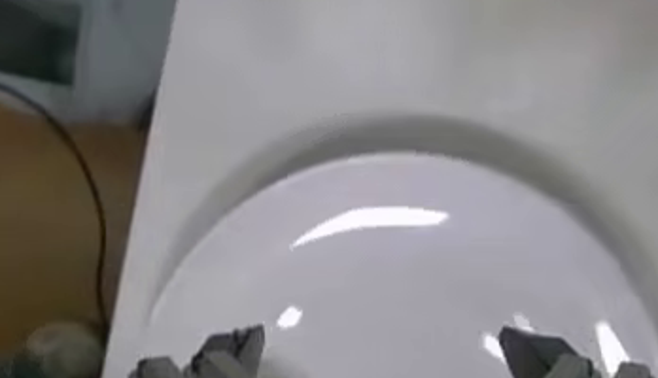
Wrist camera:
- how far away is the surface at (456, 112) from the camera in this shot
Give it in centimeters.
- Its depth is about 37.2 cm.
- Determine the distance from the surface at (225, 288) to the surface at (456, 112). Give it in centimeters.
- I'd say 17.3 cm.
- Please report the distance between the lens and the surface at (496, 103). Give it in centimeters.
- Somewhere near 37.0 cm.
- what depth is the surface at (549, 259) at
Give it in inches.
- 14.0 in, roughly.
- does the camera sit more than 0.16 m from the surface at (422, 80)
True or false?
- True.
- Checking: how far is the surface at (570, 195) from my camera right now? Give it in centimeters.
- Its depth is about 36.6 cm.
